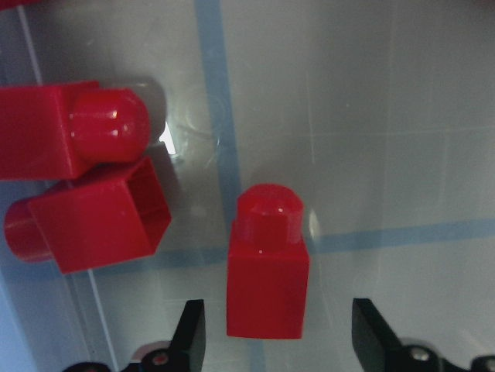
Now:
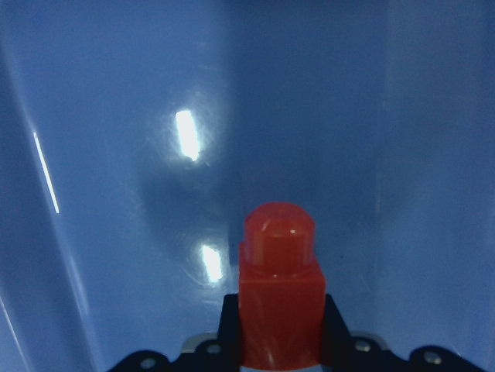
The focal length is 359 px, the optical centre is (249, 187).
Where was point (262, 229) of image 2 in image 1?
moved
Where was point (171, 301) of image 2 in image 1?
out of view
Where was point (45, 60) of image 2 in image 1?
out of view
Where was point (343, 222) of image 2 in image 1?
out of view
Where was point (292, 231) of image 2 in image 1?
moved
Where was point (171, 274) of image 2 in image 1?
out of view
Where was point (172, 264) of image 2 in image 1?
out of view
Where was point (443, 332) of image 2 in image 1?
out of view
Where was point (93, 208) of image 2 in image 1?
out of view
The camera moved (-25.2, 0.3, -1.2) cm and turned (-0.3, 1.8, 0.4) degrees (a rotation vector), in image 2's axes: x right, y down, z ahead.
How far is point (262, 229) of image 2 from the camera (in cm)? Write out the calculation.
Same point in image 1: it moved, so can't triangulate
Depth by eye ≈ 12.8 cm
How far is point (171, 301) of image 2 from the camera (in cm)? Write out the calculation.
Same point in image 1: out of view, so can't triangulate
Depth by eye ≈ 17.8 cm
